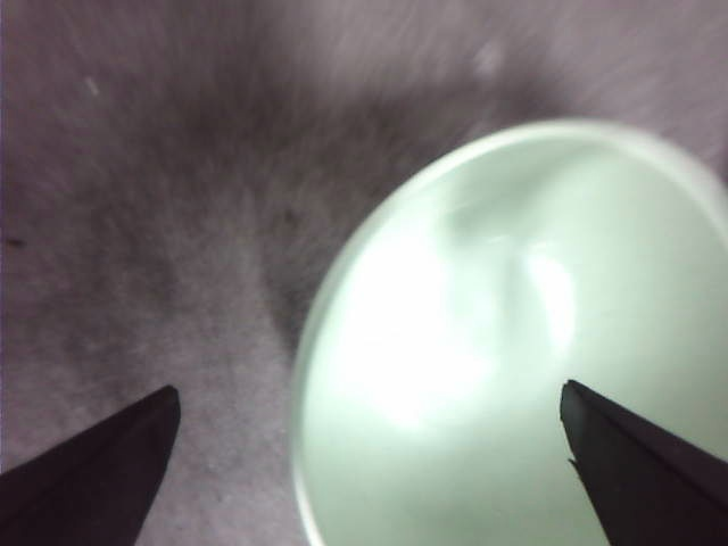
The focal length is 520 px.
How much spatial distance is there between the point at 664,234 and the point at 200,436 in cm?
14.9

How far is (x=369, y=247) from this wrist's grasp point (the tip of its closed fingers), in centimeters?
3.6

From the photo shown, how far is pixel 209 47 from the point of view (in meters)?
0.149

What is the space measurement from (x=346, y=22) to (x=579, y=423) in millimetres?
130

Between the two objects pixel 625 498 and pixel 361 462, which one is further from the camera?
pixel 361 462

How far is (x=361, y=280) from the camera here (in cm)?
16.1

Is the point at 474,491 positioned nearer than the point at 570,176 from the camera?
No

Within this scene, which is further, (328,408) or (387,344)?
(387,344)

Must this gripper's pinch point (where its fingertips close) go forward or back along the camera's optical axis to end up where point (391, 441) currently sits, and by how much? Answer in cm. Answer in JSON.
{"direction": "forward", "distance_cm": 4.2}

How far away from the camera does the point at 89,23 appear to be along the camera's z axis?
140mm

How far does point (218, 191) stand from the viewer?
0.504 feet

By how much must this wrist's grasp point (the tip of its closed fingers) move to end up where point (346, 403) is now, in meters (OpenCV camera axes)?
(-0.009, 0.009, 0.029)

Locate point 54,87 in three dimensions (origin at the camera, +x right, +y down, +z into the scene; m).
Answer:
(-0.086, -0.050, 0.140)

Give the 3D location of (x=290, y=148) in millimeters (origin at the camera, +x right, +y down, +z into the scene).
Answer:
(-25, -38, 158)

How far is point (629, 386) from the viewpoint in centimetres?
16.9

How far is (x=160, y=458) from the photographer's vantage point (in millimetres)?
113

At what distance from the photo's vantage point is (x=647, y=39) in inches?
7.41

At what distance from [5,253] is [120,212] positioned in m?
0.031

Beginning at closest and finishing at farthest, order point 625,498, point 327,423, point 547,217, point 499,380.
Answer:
point 625,498, point 327,423, point 547,217, point 499,380

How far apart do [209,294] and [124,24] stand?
0.078m

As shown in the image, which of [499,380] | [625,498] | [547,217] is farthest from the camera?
[499,380]

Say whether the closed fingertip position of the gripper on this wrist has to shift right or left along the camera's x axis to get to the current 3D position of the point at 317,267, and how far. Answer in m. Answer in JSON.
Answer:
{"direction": "left", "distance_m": 0.018}

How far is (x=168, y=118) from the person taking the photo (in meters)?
0.148

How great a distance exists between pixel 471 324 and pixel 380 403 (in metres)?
0.041

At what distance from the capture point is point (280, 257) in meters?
0.160

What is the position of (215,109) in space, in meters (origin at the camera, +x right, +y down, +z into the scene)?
(-0.046, -0.048, 0.151)

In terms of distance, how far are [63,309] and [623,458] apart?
0.144 meters
